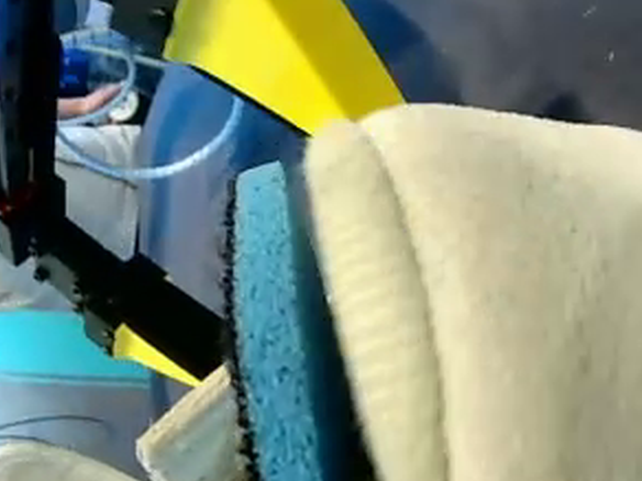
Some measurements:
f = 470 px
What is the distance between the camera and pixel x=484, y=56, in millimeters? 178 millimeters
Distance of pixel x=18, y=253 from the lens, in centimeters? 13.1 centimeters
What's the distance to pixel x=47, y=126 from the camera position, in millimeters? 124 millimeters
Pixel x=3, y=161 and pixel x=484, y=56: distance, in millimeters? 183 millimeters
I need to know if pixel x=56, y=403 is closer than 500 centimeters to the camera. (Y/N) Y
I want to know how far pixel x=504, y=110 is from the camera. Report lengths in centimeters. 16.6 centimeters
